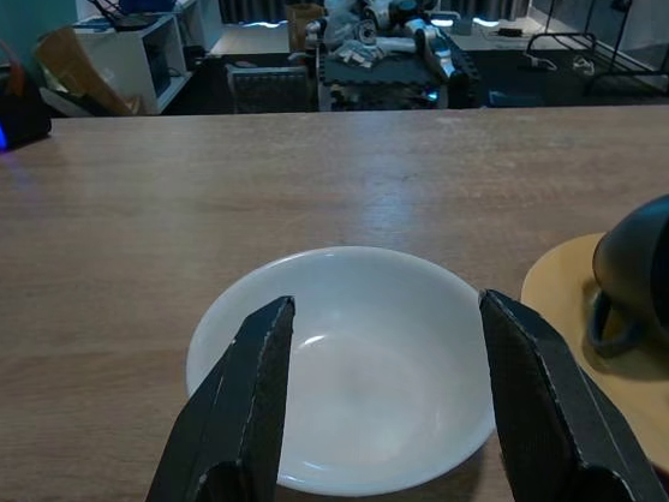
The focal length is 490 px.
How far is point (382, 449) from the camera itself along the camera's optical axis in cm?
21.4

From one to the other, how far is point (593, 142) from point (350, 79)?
113.2 centimetres

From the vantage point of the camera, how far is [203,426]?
7.1 cm

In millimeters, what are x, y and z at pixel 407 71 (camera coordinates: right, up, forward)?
(237, 579, 1583)

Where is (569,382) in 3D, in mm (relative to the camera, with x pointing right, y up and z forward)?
(36, -20, 75)

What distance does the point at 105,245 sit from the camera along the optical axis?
365 millimetres

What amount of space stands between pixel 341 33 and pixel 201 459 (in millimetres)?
1813

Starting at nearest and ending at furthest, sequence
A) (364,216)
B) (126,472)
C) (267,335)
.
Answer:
1. (267,335)
2. (126,472)
3. (364,216)

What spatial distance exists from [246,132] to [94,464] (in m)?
0.380

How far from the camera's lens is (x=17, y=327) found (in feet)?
0.974

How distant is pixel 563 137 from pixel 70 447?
50.8cm

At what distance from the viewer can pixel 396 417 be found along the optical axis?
0.749 feet

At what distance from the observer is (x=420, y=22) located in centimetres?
171.9

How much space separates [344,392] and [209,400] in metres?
0.176

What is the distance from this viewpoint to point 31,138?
0.524 meters

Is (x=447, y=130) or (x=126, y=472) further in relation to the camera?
(x=447, y=130)

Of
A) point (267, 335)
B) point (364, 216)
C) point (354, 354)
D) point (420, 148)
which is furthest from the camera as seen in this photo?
point (420, 148)

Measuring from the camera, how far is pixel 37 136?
0.527m

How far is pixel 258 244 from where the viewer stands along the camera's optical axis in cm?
36.4

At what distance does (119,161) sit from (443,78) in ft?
4.131

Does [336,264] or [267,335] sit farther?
[336,264]

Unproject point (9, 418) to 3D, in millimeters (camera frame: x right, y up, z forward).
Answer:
(-158, -81, 244)

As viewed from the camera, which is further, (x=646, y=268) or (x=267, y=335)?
(x=646, y=268)
